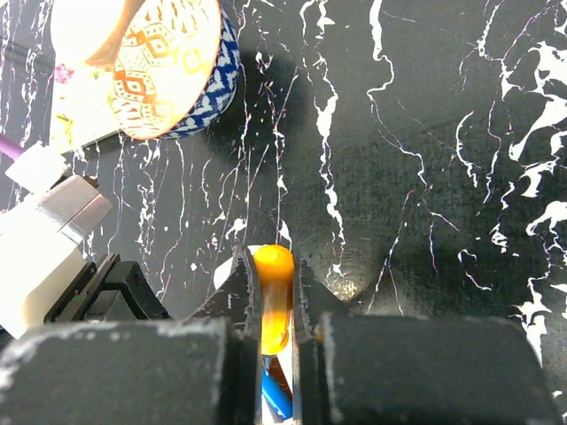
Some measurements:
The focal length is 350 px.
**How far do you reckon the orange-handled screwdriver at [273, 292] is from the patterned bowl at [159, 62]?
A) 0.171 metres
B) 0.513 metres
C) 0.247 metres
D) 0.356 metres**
C)

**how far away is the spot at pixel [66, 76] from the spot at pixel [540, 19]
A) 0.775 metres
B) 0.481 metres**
B)

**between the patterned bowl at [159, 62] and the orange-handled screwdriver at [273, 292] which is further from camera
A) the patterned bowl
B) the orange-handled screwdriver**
A)

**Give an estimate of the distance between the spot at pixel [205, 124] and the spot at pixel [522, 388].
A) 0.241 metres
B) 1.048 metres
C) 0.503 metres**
A)

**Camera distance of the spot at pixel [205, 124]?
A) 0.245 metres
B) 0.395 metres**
A)

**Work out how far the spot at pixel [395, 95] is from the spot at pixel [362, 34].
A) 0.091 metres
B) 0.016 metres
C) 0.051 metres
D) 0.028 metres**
C)

